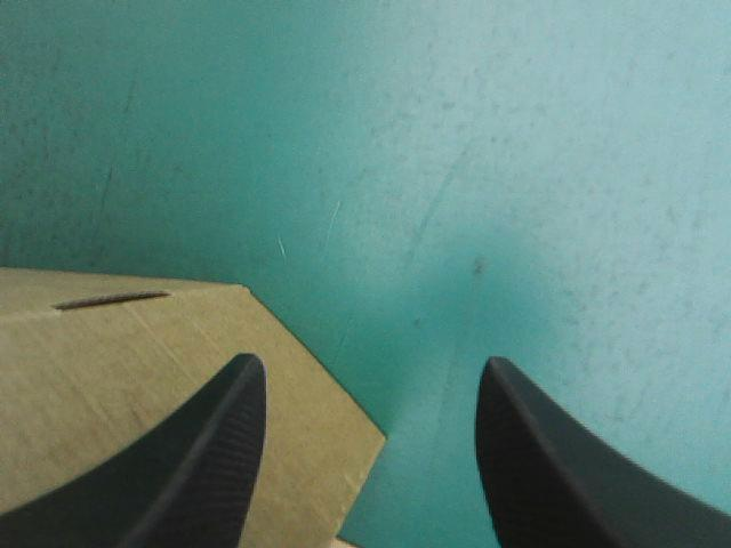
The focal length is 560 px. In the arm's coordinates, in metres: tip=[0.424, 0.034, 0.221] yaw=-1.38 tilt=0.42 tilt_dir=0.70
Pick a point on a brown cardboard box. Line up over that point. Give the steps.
Brown cardboard box: pixel (95, 370)
Going straight down, the gripper lands at: (431, 319)
Gap right in the picture ≈ -0.084 m
Gap up in the picture ≈ -0.005 m
Picture right, in the arm's axes = (cos(yaw), sin(yaw)) = (cos(-1.38), sin(-1.38)) = (0.190, -0.982)
Picture up, in the arm's axes = (-sin(yaw), cos(yaw)) = (0.982, 0.190)
Move = gap right × picture right + gap up × picture up = -0.084 × (0.190, -0.982) + (-0.005) × (0.982, 0.190) = (-0.021, 0.082) m
Target = tip + move = (0.424, 0.034) + (-0.021, 0.082) = (0.403, 0.116) m
Distance to move = √((-0.021)² + 0.082²) = 0.085 m
Already lined up (within 0.02 m)? 0.085 ≥ 0.02, so no
